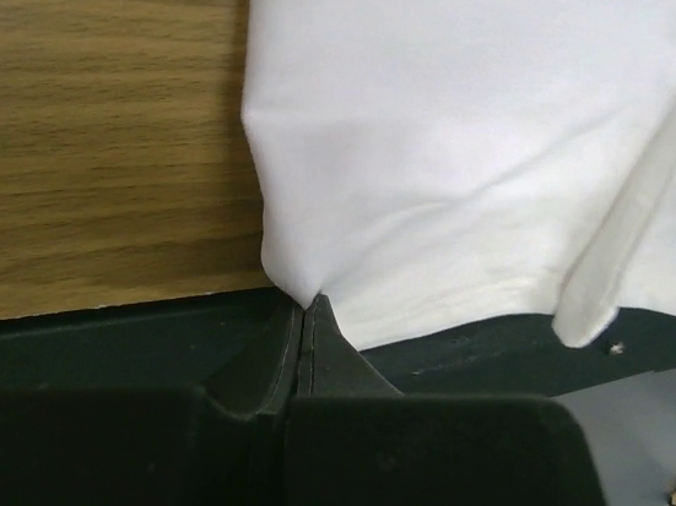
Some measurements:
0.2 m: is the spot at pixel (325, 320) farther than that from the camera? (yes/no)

no

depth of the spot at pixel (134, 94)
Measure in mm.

approx. 113 mm

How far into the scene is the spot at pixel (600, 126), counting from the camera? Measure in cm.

approx. 16.6 cm

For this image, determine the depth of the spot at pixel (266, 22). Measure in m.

approx. 0.110 m

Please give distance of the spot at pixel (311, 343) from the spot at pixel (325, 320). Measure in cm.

approx. 1.7 cm

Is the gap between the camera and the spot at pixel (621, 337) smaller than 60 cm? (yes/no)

yes

